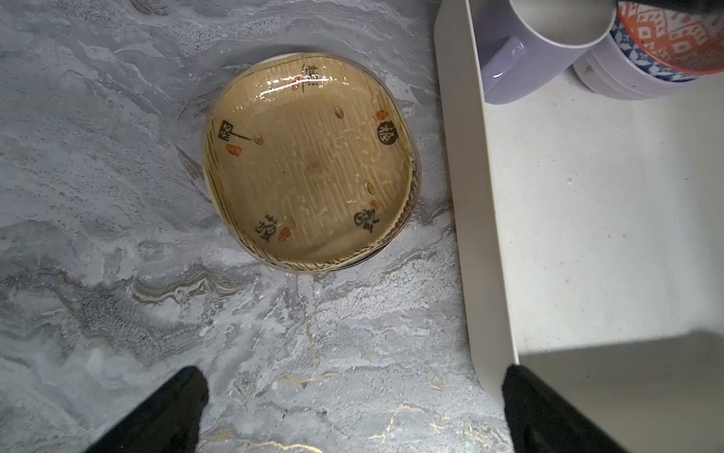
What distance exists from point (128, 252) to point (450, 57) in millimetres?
287

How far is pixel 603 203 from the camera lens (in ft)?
0.979

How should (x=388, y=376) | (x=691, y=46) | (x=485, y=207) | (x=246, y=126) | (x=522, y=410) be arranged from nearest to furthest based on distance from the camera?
1. (x=522, y=410)
2. (x=485, y=207)
3. (x=246, y=126)
4. (x=388, y=376)
5. (x=691, y=46)

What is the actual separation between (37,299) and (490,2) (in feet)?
1.231

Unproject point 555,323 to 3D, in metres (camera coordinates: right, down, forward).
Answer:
(0.162, 0.075, 0.273)

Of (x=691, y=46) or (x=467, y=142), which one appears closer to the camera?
(x=467, y=142)

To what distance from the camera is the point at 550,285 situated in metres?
0.278

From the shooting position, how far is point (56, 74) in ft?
0.790

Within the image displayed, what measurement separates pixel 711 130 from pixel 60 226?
1.793ft

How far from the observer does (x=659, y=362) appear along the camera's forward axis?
28.3 centimetres

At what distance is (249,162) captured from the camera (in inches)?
8.92

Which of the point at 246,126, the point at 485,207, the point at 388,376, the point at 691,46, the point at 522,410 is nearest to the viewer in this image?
the point at 522,410

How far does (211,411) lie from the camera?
227 millimetres

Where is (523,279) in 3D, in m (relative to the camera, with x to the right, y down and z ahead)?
(0.137, 0.041, 0.275)

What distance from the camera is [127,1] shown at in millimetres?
258

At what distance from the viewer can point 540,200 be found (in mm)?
289

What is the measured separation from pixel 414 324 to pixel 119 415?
21.6cm

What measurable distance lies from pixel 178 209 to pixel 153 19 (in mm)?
160

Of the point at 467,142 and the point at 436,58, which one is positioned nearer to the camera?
the point at 467,142

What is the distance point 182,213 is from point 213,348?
0.320 feet

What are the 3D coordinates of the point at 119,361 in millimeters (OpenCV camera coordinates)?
(-169, 87, 222)

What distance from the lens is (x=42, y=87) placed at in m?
0.238

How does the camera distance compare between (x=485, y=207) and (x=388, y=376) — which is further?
(x=388, y=376)
